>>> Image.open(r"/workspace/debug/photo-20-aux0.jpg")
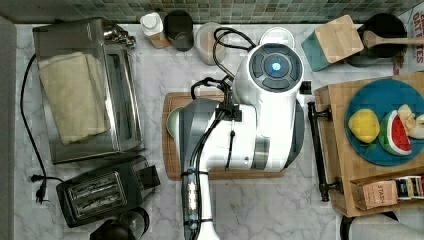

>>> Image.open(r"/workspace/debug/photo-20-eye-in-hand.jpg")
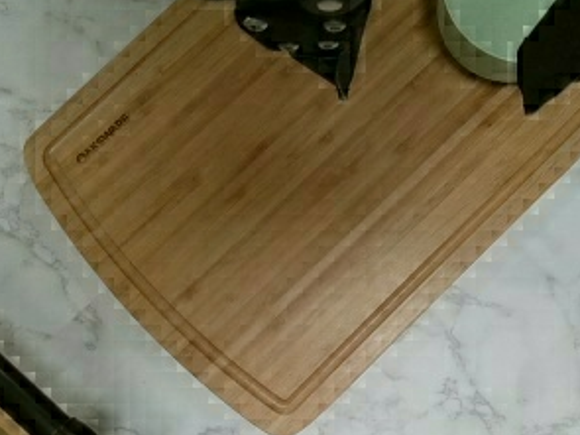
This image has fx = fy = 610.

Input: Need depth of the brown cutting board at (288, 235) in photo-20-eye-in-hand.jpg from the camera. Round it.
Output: 18 in
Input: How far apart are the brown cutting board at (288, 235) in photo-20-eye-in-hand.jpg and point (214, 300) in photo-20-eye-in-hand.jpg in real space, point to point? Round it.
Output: 3 in
